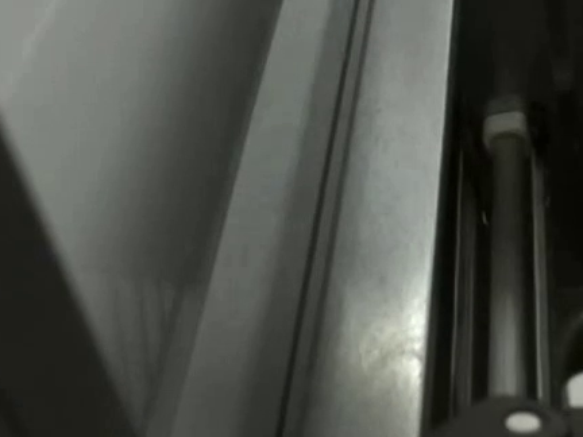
viewer distance to the surface at 328,91:
8.9 in
range delta the surface at 365,22 minus the surface at 576,409:
4.8 in
sensor-to-surface at 335,69 distance:
9.1 in
sensor-to-surface at 578,33 distance:
12.7 in
3D distance between the surface at 576,409 and the surface at 382,122:
4.3 in
the surface at 366,15 depth estimate:
9.8 in
Euclidean the surface at 578,33–the surface at 366,15:
4.2 in
depth to the surface at 382,122:
8.8 in
